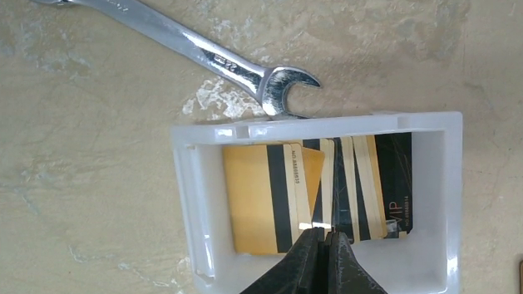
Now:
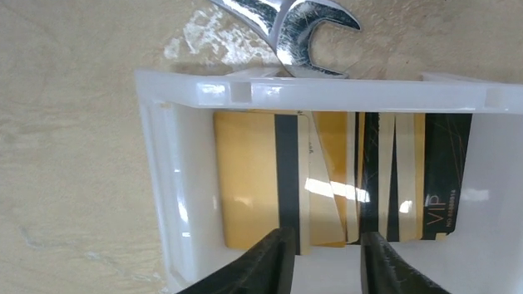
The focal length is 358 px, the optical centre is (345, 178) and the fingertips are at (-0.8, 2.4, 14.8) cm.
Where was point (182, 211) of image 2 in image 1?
[204, 226]
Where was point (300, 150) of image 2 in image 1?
[287, 171]
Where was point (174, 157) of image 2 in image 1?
[198, 184]
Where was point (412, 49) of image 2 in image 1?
[360, 98]
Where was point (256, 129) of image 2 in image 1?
[253, 158]
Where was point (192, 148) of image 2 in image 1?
[209, 175]
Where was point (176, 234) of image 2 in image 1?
[201, 245]
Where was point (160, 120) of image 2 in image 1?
[188, 158]
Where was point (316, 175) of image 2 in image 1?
[300, 191]
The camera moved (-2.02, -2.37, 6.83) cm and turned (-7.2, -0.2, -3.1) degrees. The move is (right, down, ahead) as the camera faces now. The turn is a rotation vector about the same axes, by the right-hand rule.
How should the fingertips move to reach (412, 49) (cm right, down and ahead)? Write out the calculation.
In image 1: (360, 98)
Lens distortion: small
Without the rotation = (360, 98) rotated by (7.2, 0.2, 3.1) degrees = (368, 50)
Parallax in x = 368 − 412 = -44 px
Pixels from centre = 368 − 345 = 23 px
Depth = (focal length × move right − pixels from centre × move ahead) ÷ parallax = (358 × (-2.02) − 23 × 6.83) ÷ (-44) = (-723.16 − 157.09) ÷ (-44) = -880.25 ÷ (-44) = 20.0 cm
Right of the camera = (x − centre x) × depth ÷ focal length = (412 − 345) × 20.0 ÷ 358 = 3.7 cm
Down from the camera = (y − centre y) × depth ÷ focal length = (49 − 178) × 20.0 ÷ 358 = -7.2 cm
Offset = (right, down, depth) − fingertips = (3.7, -7.2, 20.0) − (-0.8, 2.4, 14.8) = (4.5, -9.6, 5.2) cm
Between the fingers? no
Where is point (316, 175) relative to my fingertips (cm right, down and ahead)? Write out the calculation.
In image 1: (300, 191)
Lens distortion: small
Without the rotation = (300, 191) rotated by (7.2, 0.2, 3.1) degrees = (302, 144)
Parallax in y = 144 − 175 = -31 px
Pixels from centre = 144 − 178 = -34 px
Depth = (focal length × move down − pixels from centre × move ahead) ÷ parallax = (358 × (-2.37) − (-34) × 6.83) ÷ (-31) = (-848.46 − (-232.22)) ÷ (-31) = -616.24 ÷ (-31) = 19.9 cm
Right of the camera = (x − centre x) × depth ÷ focal length = (316 − 345) × 19.9 ÷ 358 = -1.6 cm
Down from the camera = (y − centre y) × depth ÷ focal length = (175 − 178) × 19.9 ÷ 358 = -0.2 cm
Offset = (right, down, depth) − fingertips = (-1.6, -0.2, 19.9) − (-0.8, 2.4, 14.8) = (-0.8, -2.6, 5.1) cm
Between the fingers? no
